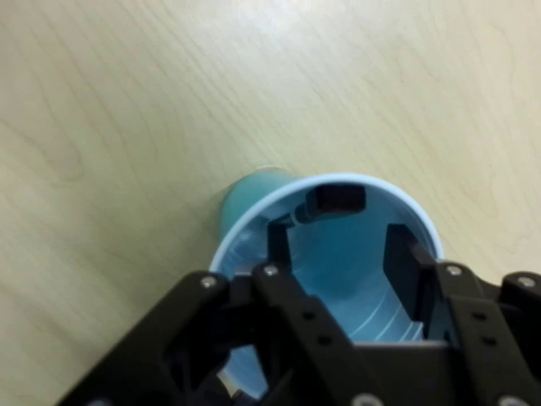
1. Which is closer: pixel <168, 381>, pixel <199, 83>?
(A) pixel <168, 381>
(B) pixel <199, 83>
A
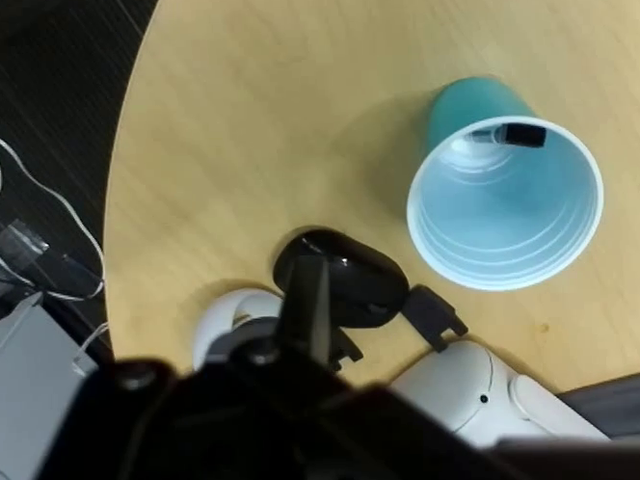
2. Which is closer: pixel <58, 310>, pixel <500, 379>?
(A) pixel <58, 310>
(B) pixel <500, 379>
B
